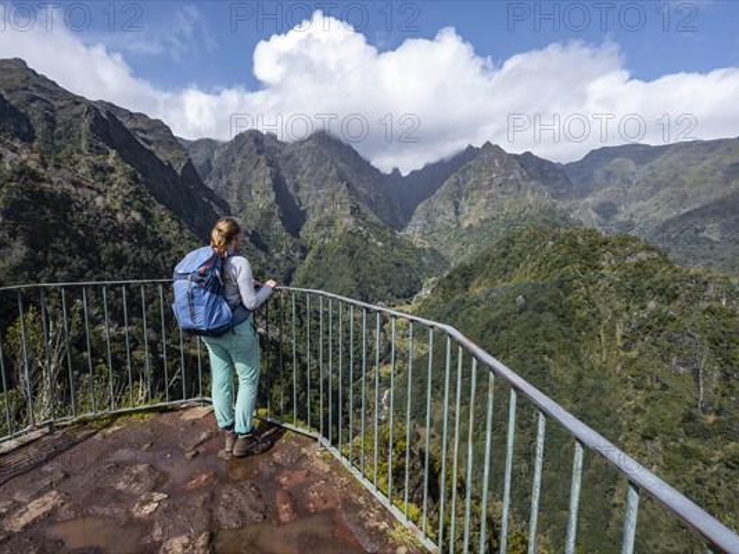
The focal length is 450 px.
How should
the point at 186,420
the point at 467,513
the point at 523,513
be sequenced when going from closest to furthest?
the point at 467,513 < the point at 186,420 < the point at 523,513

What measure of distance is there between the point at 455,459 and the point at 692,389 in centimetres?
7641

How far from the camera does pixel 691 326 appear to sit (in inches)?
2707

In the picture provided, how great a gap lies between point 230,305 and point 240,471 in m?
1.31

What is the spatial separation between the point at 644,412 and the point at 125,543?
74826 millimetres

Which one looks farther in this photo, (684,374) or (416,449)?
(684,374)

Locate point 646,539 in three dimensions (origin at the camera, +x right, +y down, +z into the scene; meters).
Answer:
(27.13, 25.73, 44.68)

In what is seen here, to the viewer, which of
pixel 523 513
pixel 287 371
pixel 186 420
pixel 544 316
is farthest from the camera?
pixel 544 316

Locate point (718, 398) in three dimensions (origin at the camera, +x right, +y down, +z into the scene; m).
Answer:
(46.57, 16.19, 60.93)

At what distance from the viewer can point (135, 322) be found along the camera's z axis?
42450 mm

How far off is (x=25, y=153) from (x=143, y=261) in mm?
19056

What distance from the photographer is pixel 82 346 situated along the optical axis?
31.7 meters

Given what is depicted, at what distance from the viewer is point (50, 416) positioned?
4350 mm

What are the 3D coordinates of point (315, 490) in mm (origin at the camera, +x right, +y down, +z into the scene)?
(-399, 1576, 3336)

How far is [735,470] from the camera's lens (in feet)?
174

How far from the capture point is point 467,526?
98.7 inches

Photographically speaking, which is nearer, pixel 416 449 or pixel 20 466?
pixel 20 466

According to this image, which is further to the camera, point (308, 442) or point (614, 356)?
point (614, 356)

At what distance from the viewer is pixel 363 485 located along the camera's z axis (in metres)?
3.42

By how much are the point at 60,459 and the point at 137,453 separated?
23.5 inches

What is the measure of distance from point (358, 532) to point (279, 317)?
205 centimetres

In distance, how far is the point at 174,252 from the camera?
6783 centimetres

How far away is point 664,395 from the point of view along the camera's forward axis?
209ft
